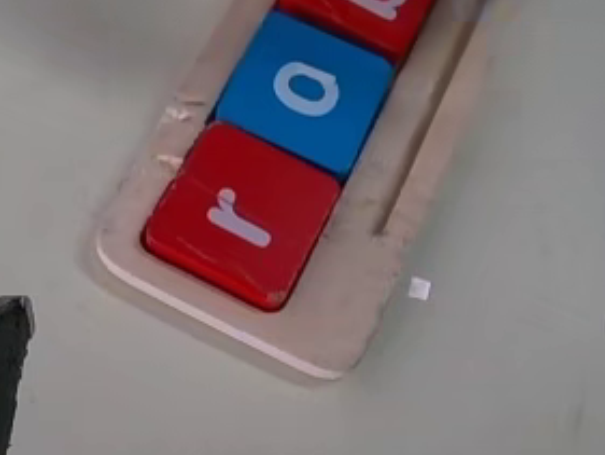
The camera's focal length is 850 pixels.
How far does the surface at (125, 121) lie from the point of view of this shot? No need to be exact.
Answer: 18 cm
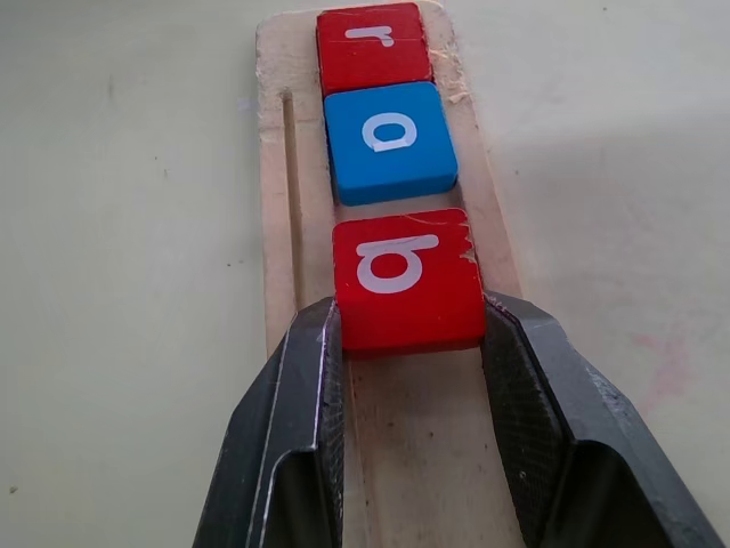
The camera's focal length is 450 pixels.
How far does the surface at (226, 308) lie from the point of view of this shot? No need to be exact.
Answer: 11 cm
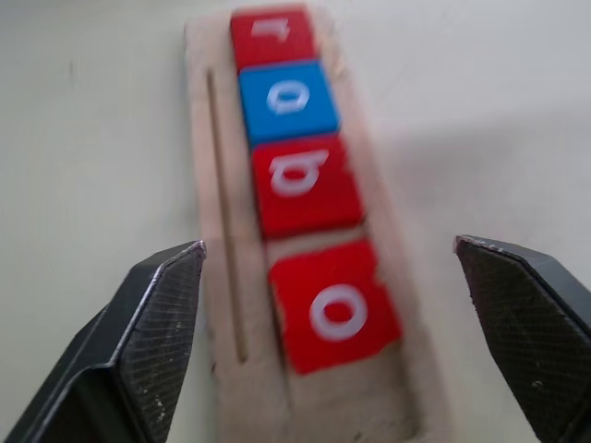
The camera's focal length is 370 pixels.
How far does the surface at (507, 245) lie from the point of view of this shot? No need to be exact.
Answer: 8 cm
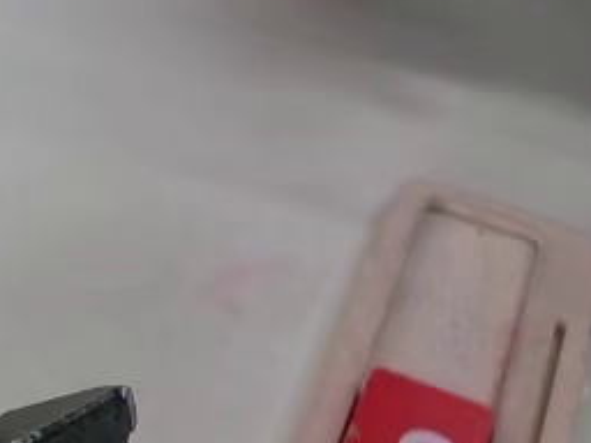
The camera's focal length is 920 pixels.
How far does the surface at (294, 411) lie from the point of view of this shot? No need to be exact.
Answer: 21 cm
